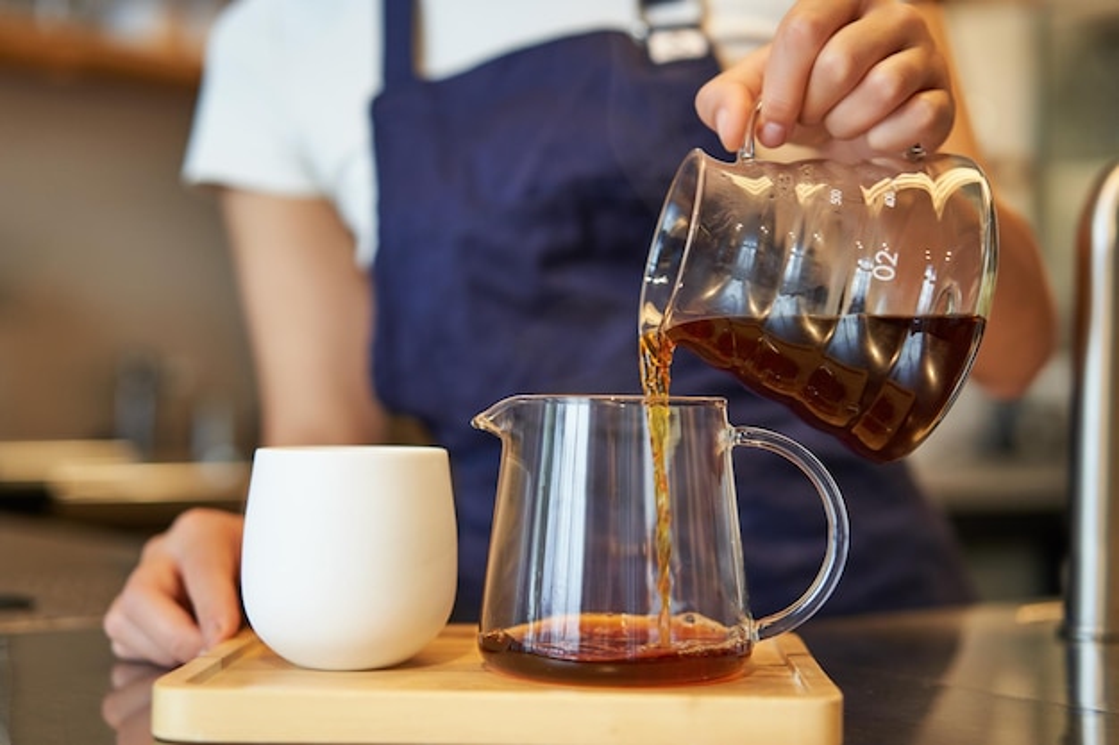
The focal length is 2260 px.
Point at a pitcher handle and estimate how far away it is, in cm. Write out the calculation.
Position in the image: (833, 529)
Edge pixels: (794, 440), (812, 615)
Size in pixels = √((812 - 794)² + (615 - 440)²) = 176 px
True size ≈ 6.7 cm
Distance = focal length · true size / size in pixels = 2260 · 6.7 / 176 = 86.0 cm
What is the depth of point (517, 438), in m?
0.863
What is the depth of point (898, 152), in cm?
91.6
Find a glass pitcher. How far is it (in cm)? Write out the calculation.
Position in the image: (631, 542)
Edge pixels: (492, 535), (842, 560)
Size in pixels = √((842 - 492)² + (560 - 535)²) = 351 px
True size ≈ 13.1 cm
Distance = focal length · true size / size in pixels = 2260 · 13.1 / 351 = 84.3 cm
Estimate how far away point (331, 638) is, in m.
0.843
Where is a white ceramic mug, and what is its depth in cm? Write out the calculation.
Position in the image: (349, 552)
Edge pixels: (320, 669), (376, 447)
Size in pixels = √((376 - 320)² + (669 - 447)²) = 229 px
True size ≈ 8.6 cm
Distance = focal length · true size / size in pixels = 2260 · 8.6 / 229 = 84.9 cm
